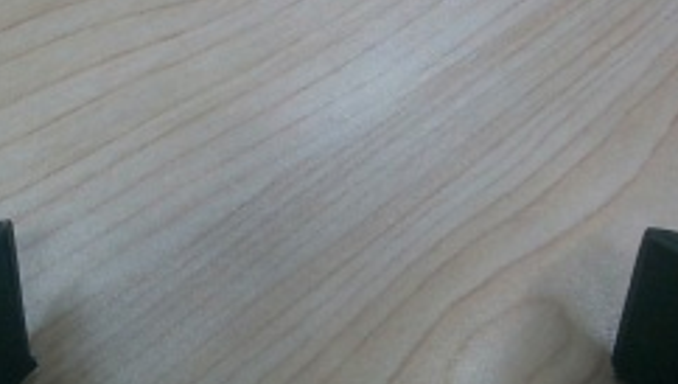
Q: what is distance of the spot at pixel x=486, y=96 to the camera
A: 12.4 centimetres
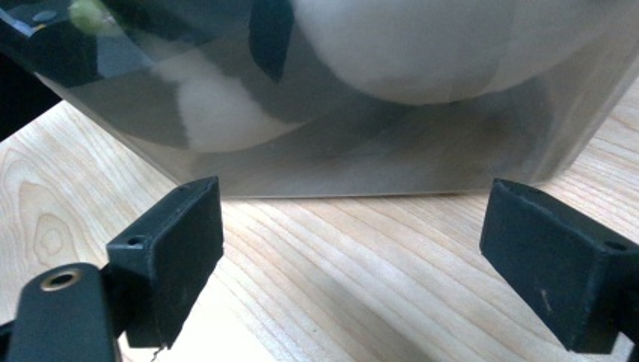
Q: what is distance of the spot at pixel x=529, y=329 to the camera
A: 10.7 centimetres
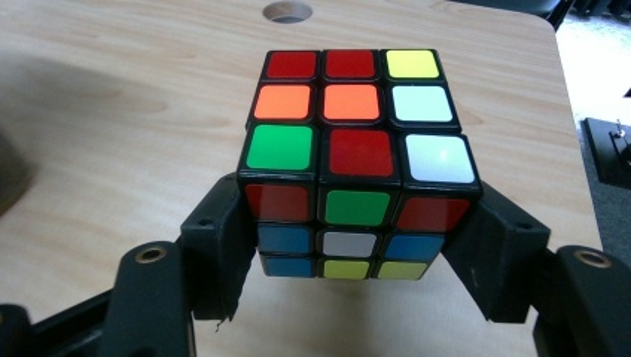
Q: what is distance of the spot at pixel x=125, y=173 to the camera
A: 19.1 centimetres
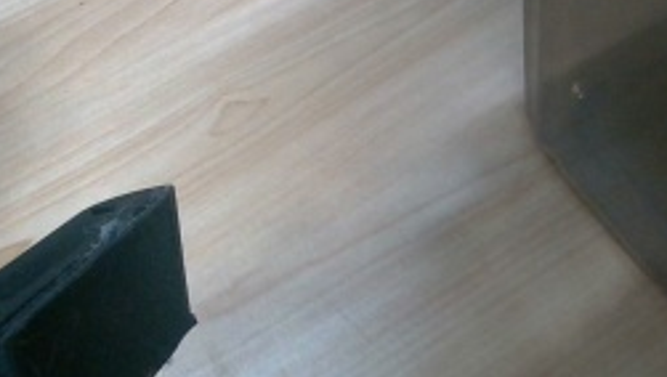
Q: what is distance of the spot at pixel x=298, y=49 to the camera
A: 20.9 centimetres
